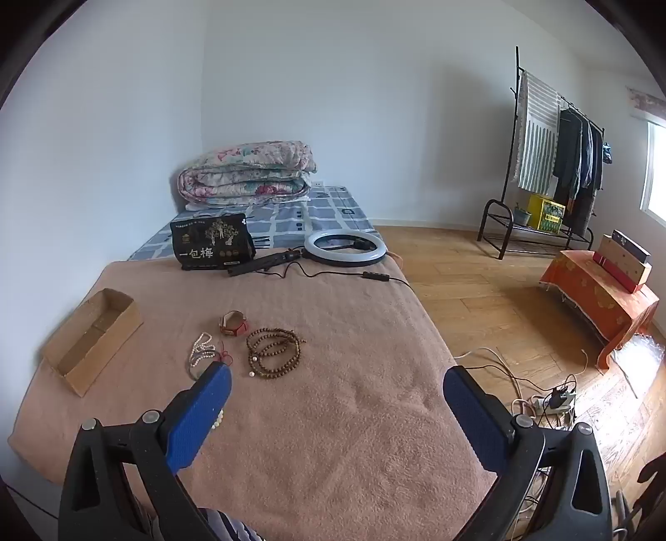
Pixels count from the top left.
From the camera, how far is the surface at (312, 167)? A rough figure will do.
1.2 m
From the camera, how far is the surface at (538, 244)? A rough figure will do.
1.9 m
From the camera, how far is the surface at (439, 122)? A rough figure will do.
1.5 m
